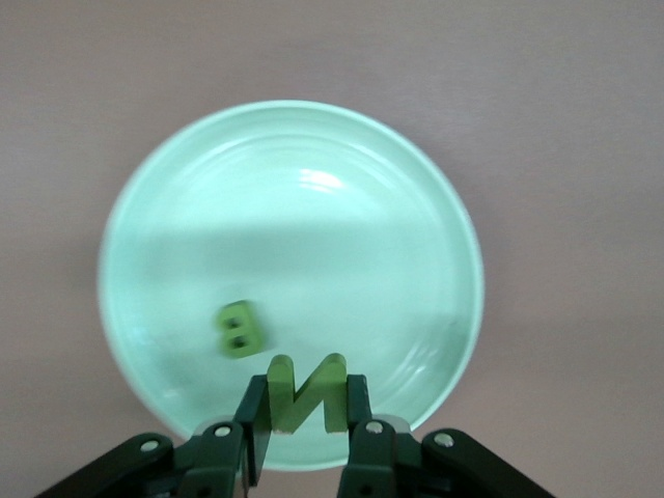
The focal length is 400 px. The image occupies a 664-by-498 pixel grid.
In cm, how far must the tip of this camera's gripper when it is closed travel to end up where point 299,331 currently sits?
7.0

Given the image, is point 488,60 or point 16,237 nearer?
point 488,60

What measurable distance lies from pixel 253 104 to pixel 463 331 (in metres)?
0.156

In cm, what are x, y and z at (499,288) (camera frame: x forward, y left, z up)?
(22.7, -9.4, -2.2)

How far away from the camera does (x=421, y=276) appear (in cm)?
22.2

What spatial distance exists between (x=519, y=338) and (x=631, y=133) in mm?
126

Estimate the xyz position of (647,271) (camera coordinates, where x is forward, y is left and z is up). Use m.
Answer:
(0.223, -0.176, -0.012)

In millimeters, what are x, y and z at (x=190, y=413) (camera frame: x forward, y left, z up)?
(228, 82, -93)

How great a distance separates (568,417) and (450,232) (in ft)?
0.457

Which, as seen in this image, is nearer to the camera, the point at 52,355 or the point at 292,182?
the point at 292,182

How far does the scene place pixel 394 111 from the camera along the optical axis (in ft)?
0.703

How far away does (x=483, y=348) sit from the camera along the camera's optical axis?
0.765ft

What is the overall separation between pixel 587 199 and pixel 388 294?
0.120 m

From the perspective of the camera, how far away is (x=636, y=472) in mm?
243

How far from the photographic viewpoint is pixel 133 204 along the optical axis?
8.11 inches

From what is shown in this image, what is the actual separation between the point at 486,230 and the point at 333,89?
0.113 metres

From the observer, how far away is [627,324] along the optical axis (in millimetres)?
228

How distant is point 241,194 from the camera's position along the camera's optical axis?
22.0 centimetres

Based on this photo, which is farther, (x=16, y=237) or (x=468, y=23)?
(x=16, y=237)

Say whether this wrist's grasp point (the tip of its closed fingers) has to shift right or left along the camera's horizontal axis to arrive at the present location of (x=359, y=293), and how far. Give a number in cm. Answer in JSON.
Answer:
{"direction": "right", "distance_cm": 2.5}

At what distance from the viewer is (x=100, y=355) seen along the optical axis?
242mm

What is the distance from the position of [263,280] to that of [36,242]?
0.135 m

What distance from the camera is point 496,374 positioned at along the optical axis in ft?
0.772

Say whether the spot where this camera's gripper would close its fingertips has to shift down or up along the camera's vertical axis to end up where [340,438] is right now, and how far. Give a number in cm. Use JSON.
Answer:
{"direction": "down", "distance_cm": 4.6}

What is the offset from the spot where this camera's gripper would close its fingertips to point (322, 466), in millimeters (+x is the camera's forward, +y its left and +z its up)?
(55, -4, -59)
